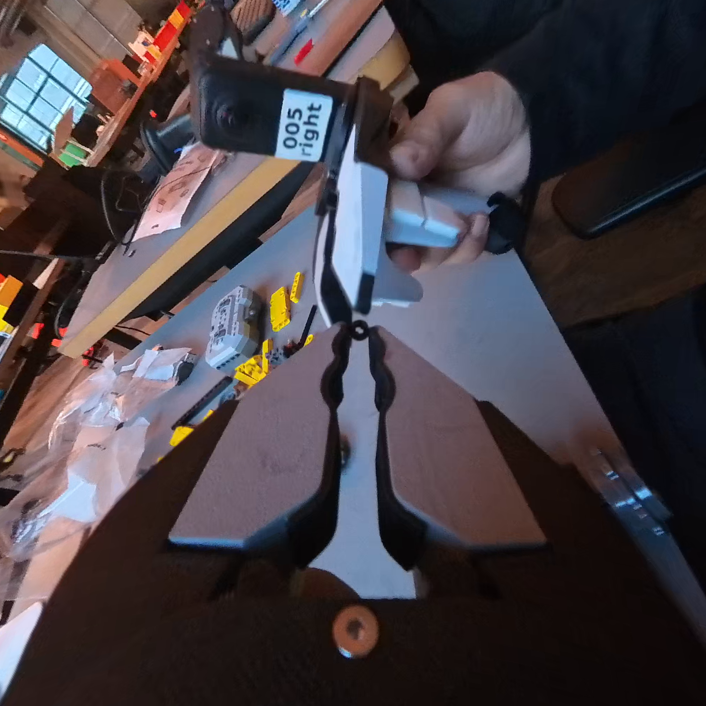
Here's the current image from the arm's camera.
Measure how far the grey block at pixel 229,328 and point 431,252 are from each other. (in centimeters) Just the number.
26.8
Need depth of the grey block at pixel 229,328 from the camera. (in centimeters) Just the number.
42.4
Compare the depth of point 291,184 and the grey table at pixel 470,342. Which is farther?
point 291,184
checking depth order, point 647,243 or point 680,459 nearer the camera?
point 680,459
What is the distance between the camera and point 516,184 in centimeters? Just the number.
23.9
